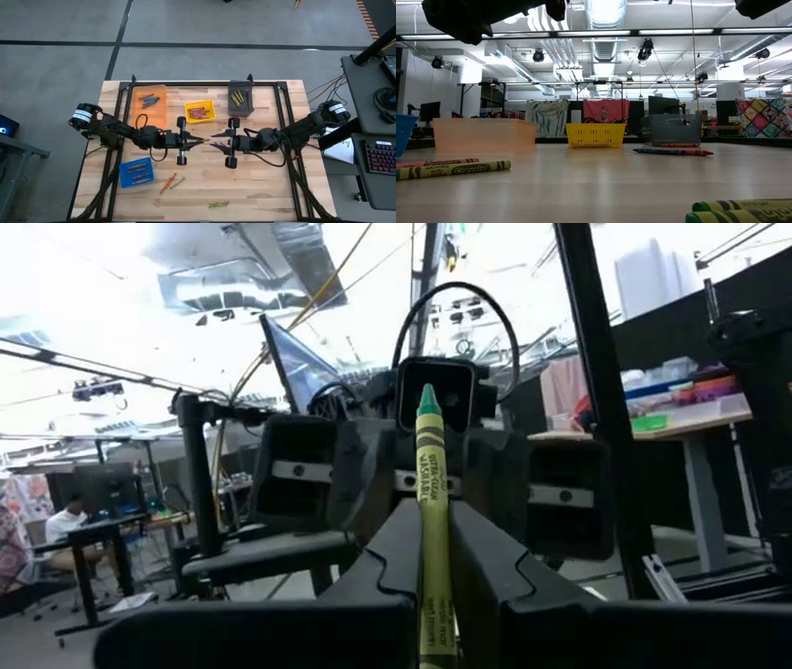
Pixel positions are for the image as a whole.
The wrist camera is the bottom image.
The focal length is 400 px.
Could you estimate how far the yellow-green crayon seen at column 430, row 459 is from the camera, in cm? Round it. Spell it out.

Eleven centimetres.

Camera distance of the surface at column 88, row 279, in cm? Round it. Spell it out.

Three hundred twelve centimetres.

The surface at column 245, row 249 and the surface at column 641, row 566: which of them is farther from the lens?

The surface at column 245, row 249.

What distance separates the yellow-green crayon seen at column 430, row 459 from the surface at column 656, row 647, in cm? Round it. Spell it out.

Eight centimetres.

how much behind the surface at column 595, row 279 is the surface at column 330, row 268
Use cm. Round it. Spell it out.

Three hundred six centimetres.

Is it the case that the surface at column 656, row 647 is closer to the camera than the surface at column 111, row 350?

Yes.

